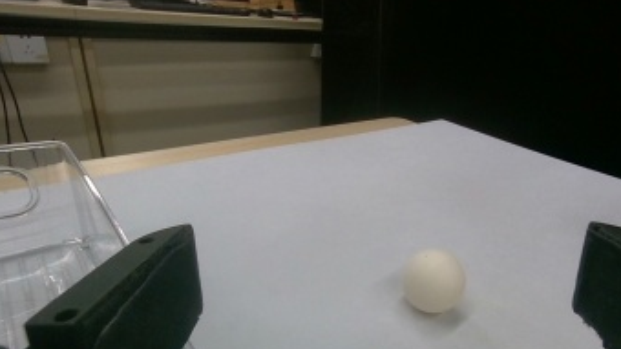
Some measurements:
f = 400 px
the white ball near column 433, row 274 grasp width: 0.04 metres
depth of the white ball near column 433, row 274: 0.24 metres
